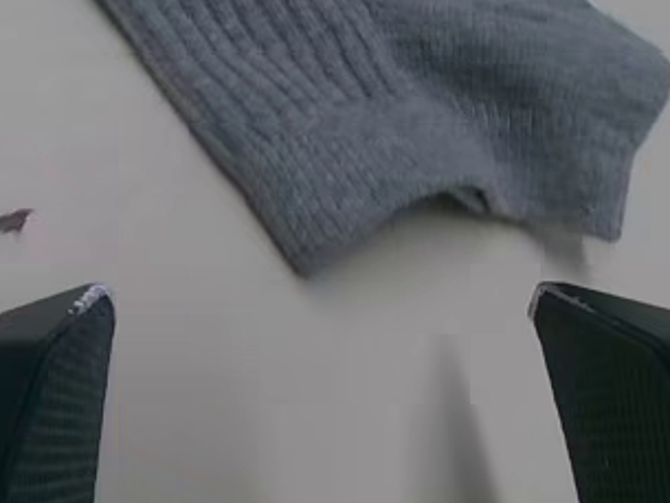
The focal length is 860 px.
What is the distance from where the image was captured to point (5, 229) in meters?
0.106

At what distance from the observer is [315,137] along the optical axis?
127 millimetres

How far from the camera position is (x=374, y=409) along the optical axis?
12.2cm

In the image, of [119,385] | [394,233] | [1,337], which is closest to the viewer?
[1,337]

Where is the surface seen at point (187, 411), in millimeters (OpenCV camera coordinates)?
(-18, 20, 107)

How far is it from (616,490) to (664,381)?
0.69 inches

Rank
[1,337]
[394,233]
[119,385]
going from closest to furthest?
[1,337] → [119,385] → [394,233]

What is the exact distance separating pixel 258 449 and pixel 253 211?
33 mm

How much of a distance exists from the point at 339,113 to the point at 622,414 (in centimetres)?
6.4

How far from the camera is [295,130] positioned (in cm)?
12.6

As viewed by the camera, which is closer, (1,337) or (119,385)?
(1,337)

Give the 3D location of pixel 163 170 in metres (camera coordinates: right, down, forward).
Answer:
(-0.024, -0.011, 0.119)

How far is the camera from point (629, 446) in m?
0.083

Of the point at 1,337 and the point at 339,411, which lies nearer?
the point at 1,337

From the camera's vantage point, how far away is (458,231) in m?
0.141

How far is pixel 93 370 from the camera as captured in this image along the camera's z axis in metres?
0.097

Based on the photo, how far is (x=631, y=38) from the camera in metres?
0.156

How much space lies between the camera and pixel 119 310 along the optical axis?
0.109 m

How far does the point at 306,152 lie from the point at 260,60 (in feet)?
0.053

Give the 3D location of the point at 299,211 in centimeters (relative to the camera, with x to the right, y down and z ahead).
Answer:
(-0.5, -0.6, 12.2)

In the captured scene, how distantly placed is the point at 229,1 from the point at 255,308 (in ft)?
0.156

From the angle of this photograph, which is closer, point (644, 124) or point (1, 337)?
point (1, 337)

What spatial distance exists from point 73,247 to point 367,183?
43 mm
